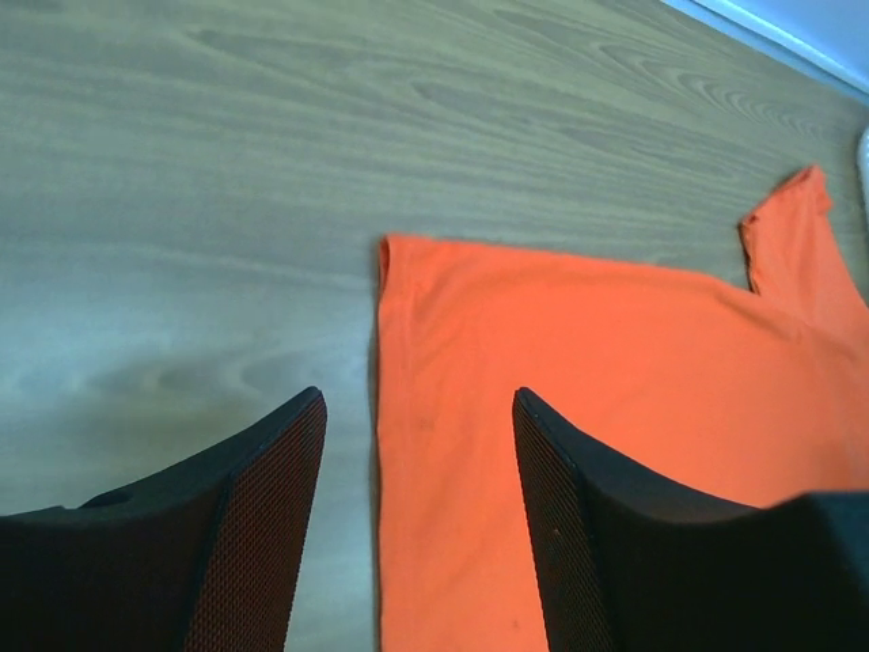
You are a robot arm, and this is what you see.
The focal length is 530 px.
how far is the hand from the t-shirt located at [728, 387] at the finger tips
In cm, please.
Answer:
It's 38 centimetres.
